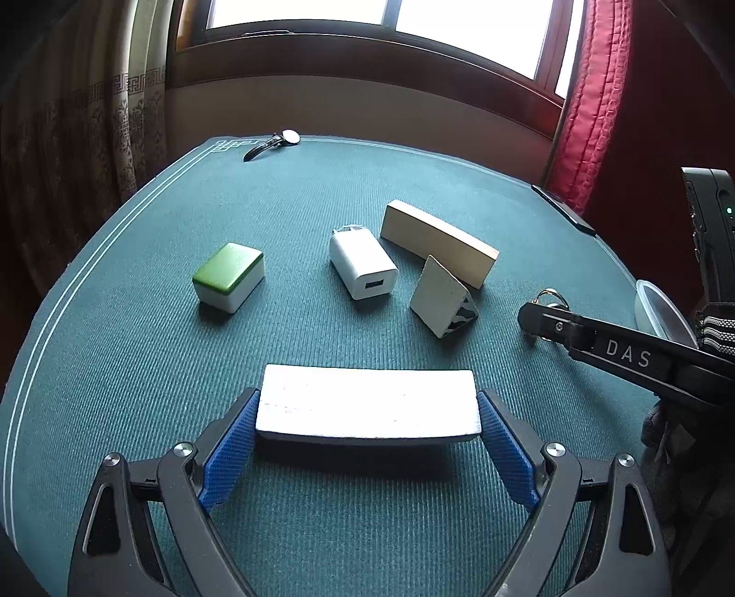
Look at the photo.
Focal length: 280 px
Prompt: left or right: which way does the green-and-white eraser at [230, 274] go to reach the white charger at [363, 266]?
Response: right

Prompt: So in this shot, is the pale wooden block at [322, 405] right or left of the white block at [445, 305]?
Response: left

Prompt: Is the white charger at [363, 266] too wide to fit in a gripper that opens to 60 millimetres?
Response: no

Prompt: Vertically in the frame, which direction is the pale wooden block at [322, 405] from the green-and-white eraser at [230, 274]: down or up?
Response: down

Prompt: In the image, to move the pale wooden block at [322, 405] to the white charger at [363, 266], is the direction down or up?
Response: up

